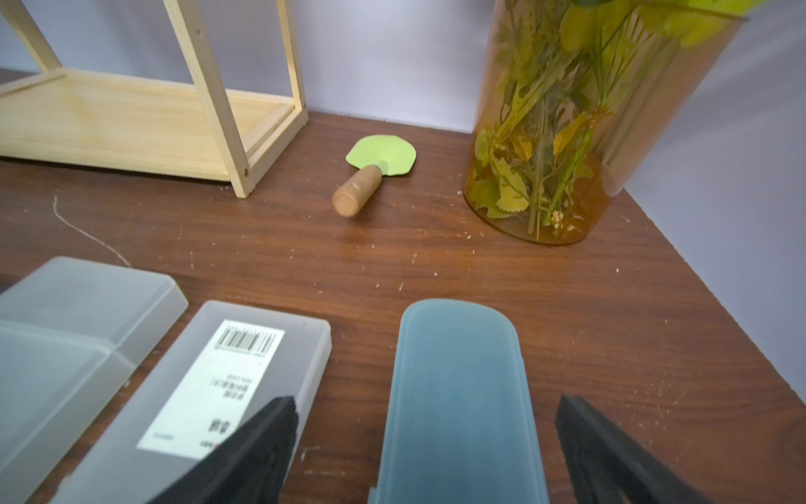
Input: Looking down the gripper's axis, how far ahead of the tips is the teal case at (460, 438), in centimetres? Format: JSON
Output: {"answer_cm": 2.2}
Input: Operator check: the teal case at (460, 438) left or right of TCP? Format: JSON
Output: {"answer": "right"}
